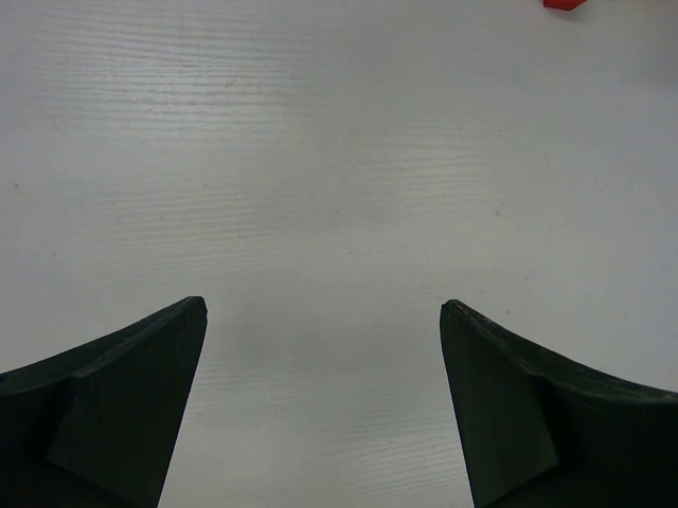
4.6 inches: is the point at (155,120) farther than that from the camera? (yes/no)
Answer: yes
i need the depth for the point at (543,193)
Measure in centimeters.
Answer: Close to 27.2 centimeters.
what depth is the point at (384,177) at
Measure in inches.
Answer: 10.0 inches.
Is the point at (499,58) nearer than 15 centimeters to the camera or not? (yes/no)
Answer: no
